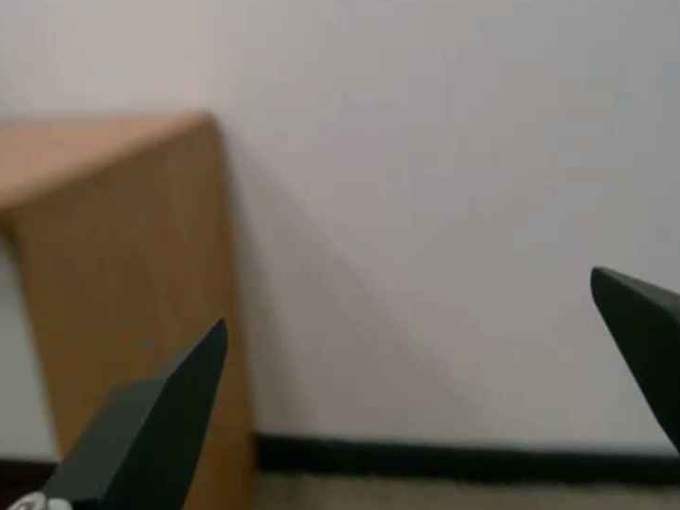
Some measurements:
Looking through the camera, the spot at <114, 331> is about 16.9 in away.
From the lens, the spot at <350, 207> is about 24.0 in away.
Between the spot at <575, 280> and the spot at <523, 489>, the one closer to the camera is the spot at <575, 280>.
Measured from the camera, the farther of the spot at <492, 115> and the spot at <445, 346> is the spot at <445, 346>.
